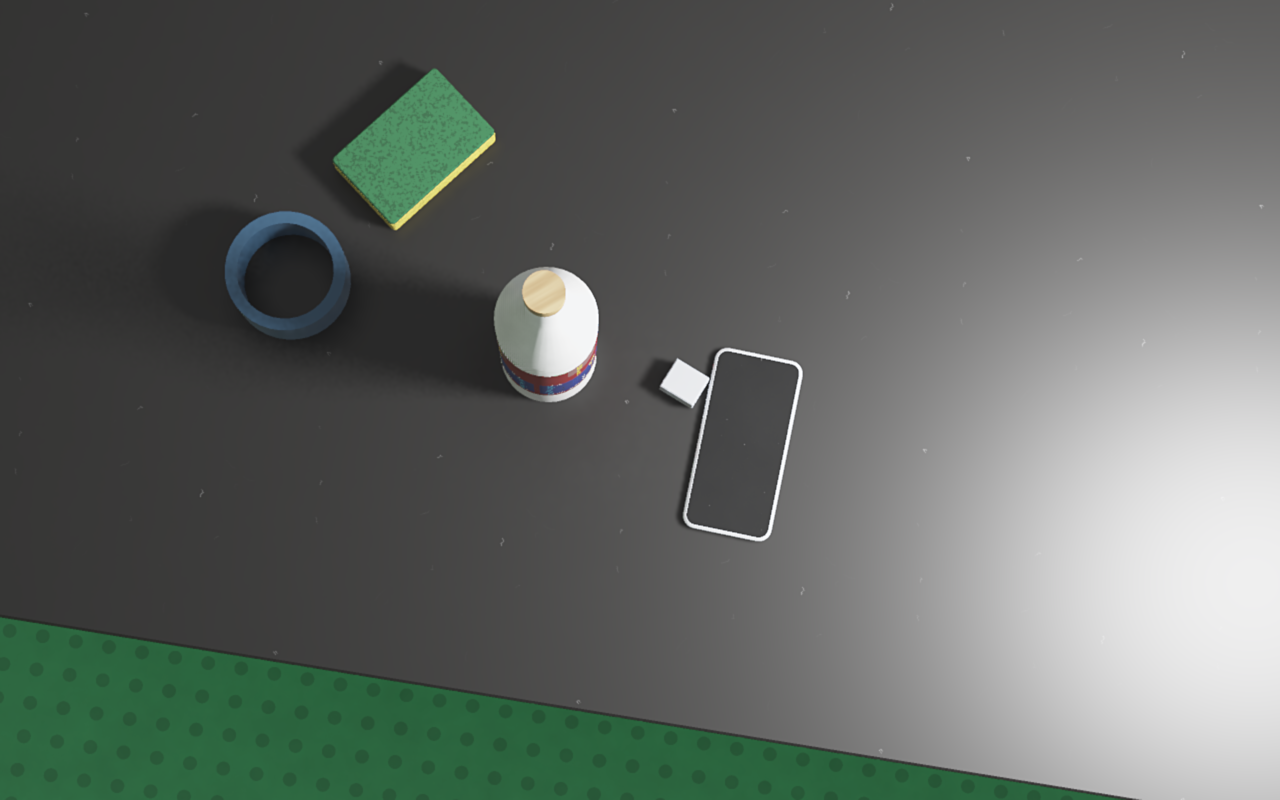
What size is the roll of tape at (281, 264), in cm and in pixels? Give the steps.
Real span ≈ 10.1 cm
Edges: (254, 220), (321, 330)
Span in the image = √((321 - 254)² + (330 - 220)²) = 129 px
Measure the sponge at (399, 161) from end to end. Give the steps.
Real span ≈ 11.2 cm
Edges: (362, 195), (466, 101)
Span in the image = √((466 - 362)² + (195 - 101)²) = 140 px
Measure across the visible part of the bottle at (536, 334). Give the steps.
Real span ≈ 7.3 cm
Edges: (496, 334), (596, 334)
Span in the image = 596 - 496 = 100 px
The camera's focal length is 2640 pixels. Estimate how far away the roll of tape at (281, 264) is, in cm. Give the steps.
Distance = focal length × real span / span in the image = 2640 × 10.1 / 129 = 206.7 cm
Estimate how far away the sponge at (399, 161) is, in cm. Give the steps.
Distance = focal length × real span / span in the image = 2640 × 11.2 / 140 = 211.2 cm
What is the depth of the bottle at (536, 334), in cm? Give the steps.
Distance = focal length × real span / span in the image = 2640 × 7.3 / 100 = 192.7 cm
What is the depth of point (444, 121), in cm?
211.0
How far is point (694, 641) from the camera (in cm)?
209.1
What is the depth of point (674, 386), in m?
2.095
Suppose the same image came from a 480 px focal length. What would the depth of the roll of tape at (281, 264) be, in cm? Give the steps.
Distance = focal length × real span / span in the image = 480 × 10.1 / 129 = 37.6 cm
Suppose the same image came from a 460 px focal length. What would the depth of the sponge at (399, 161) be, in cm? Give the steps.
Distance = focal length × real span / span in the image = 460 × 11.2 / 140 = 36.8 cm
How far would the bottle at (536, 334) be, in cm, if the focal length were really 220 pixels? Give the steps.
Distance = focal length × real span / span in the image = 220 × 7.3 / 100 = 16.1 cm
